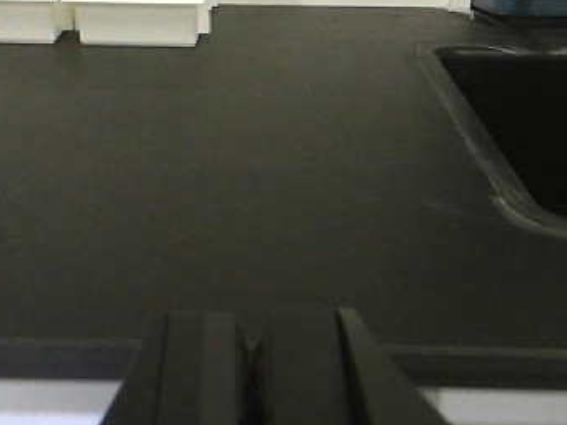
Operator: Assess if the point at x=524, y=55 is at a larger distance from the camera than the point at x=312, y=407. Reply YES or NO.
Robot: YES.
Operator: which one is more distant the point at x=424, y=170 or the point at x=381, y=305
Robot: The point at x=424, y=170.
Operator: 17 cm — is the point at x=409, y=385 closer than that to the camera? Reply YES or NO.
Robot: YES.
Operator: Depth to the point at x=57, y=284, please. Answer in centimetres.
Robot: Approx. 47.2 cm.
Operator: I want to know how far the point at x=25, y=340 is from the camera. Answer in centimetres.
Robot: Approx. 42.5 cm.
